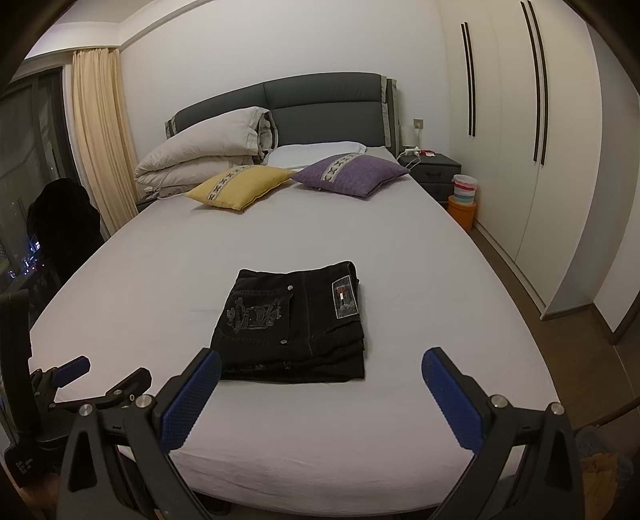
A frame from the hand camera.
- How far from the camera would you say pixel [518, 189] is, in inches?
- approx. 43.5 inches
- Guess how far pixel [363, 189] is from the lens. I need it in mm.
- approx. 1005 millimetres
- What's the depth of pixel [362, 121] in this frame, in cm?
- approx. 178.4 centimetres
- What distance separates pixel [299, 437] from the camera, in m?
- approx. 0.301 metres
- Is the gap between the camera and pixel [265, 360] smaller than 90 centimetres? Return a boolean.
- true
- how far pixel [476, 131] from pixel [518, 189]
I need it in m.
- approx. 0.678 metres
